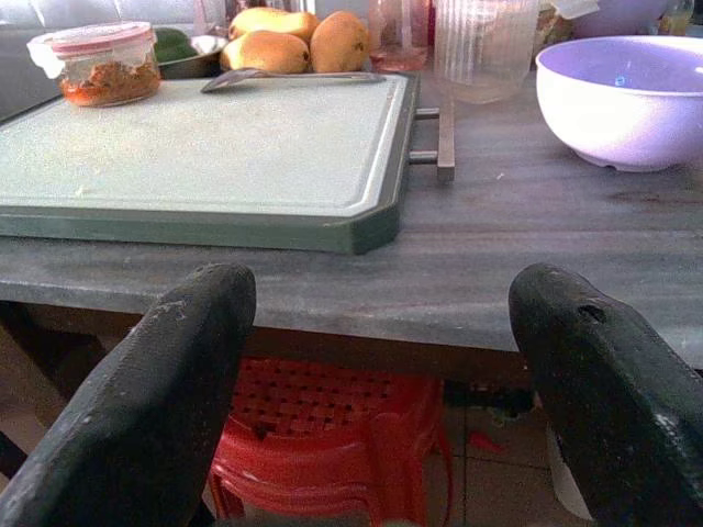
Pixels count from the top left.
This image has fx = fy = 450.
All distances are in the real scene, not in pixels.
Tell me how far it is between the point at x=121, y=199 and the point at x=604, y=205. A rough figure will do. ~29 cm.
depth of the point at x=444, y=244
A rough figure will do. ~25 cm.
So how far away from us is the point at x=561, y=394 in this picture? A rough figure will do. ~8 cm.
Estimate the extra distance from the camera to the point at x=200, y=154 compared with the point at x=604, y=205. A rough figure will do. ~5 cm.
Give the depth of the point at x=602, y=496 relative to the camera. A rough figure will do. ~7 cm.
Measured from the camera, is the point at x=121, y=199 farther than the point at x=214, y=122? No.
